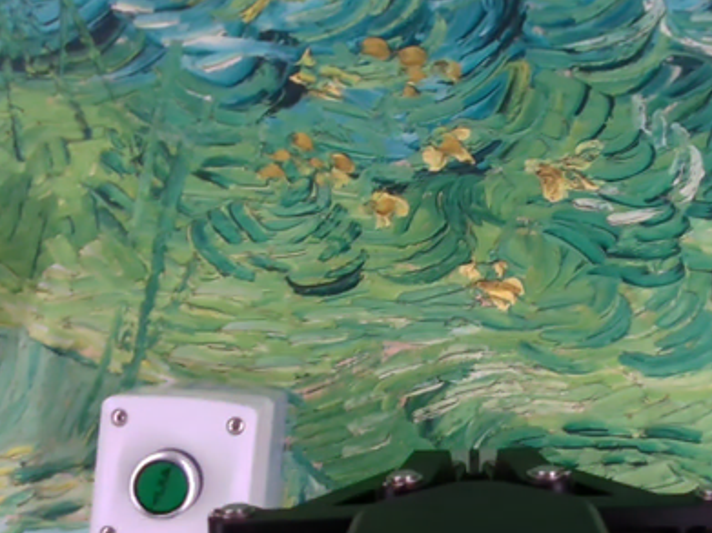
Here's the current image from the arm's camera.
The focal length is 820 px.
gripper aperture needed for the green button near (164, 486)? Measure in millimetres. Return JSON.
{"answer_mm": 23}

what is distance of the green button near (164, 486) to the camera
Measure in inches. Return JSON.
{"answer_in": 14}

